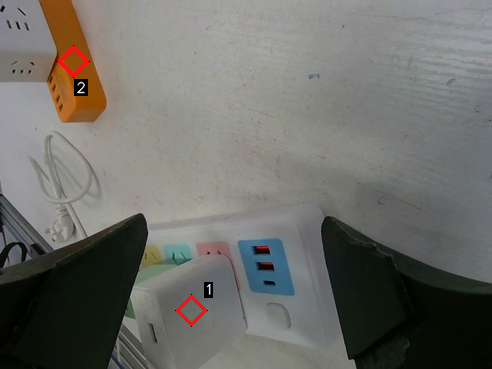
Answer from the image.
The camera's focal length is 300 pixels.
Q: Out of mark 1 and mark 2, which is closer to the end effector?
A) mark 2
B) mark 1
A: B
